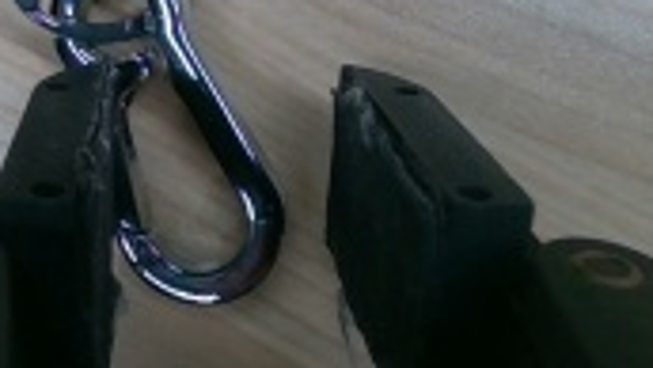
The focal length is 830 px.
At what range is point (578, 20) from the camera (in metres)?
0.119

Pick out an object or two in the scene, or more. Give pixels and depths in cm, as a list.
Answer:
- silver carabiner clip (203,286): 11.5 cm

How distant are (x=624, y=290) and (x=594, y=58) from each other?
5.4 centimetres

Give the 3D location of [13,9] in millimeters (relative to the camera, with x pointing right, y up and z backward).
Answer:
(-43, 24, -106)

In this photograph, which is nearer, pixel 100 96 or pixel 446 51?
pixel 100 96

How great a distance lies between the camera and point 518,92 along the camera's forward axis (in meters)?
0.119

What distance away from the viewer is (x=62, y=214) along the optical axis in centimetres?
6.9

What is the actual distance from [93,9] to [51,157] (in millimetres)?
34

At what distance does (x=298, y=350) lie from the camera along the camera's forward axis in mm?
121

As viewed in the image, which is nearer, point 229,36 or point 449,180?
point 449,180

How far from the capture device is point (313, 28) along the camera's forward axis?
0.371 feet

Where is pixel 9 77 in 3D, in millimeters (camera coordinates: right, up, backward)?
(-44, 15, -108)

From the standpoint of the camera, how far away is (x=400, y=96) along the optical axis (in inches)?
3.51

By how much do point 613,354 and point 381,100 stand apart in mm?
33

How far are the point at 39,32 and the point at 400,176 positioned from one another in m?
0.057

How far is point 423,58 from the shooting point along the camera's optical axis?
4.58 inches

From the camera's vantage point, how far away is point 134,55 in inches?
3.86
